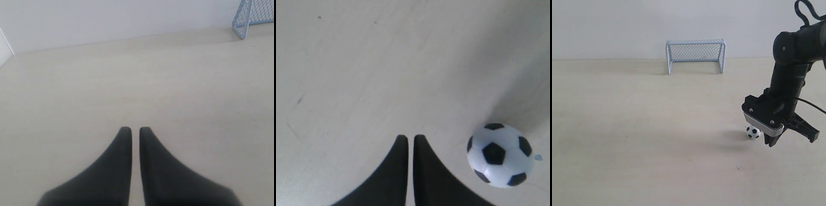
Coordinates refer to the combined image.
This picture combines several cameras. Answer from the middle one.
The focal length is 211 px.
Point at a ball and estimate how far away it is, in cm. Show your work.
Location: (498, 156)
Opposite edges: (478, 177), (521, 134)
Size in the image = sqrt((521 - 478)^2 + (177 - 134)^2) = 61 px
Physical size: about 3.3 cm
Distance = focal length * physical size / size in the image = 211 * 3.3 / 61 = 11.4 cm
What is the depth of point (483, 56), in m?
0.13
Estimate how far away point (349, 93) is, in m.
0.15
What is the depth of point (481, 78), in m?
0.13
